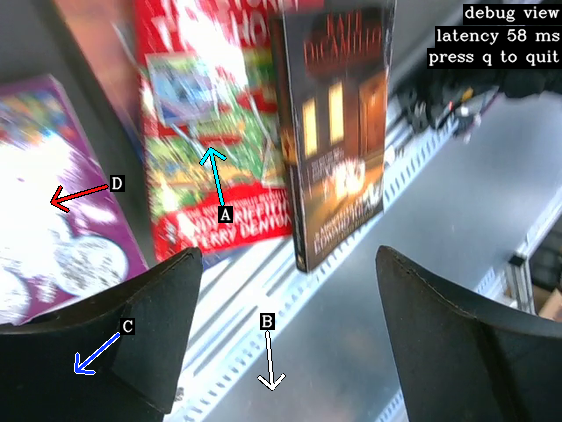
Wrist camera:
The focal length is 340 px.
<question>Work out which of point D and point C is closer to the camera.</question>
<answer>Point C.</answer>
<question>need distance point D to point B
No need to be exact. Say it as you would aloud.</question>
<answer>Three hundred twenty-four millimetres.</answer>
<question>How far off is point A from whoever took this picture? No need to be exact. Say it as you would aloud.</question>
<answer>Two hundred thirty-three millimetres.</answer>
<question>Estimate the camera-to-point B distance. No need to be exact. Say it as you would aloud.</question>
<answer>Four hundred nine millimetres.</answer>
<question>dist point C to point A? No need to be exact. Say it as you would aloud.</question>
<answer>One hundred eighty-four millimetres.</answer>
